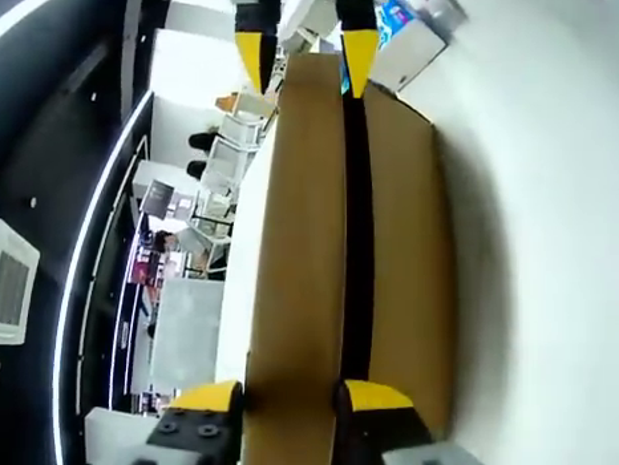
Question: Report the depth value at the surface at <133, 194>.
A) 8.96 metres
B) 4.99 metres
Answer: B)

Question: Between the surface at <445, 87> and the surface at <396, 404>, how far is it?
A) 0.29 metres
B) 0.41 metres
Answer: A)

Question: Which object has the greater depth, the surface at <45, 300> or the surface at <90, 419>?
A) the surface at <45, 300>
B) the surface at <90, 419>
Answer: B)

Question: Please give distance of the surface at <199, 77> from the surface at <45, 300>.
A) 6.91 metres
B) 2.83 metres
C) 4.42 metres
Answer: C)

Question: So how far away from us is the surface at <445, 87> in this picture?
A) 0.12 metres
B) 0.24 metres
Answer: B)

